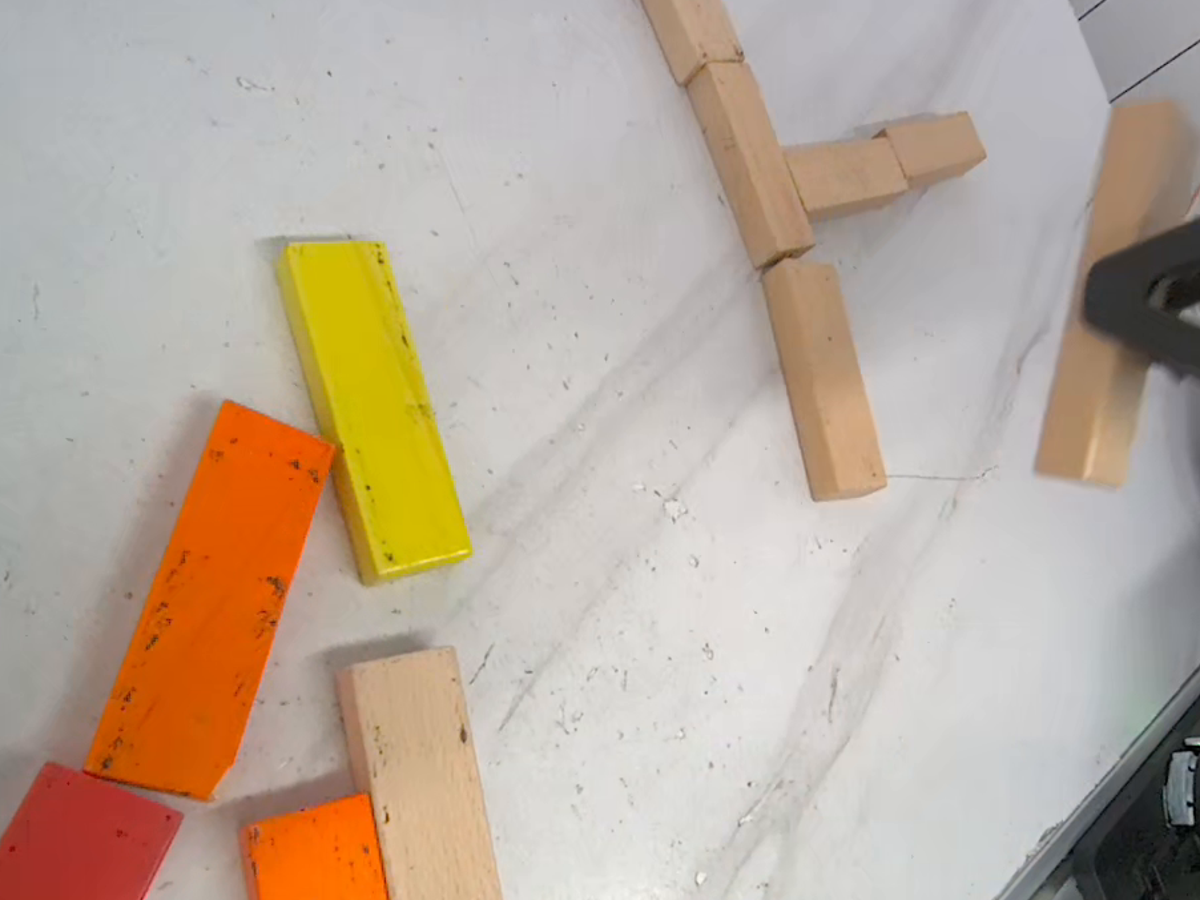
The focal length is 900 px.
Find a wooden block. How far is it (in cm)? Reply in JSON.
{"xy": [178, 707], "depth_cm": 20.3}
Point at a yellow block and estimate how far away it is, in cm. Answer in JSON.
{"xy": [338, 280], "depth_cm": 24.6}
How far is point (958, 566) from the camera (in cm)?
39.3
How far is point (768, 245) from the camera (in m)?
0.35
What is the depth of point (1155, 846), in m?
0.41
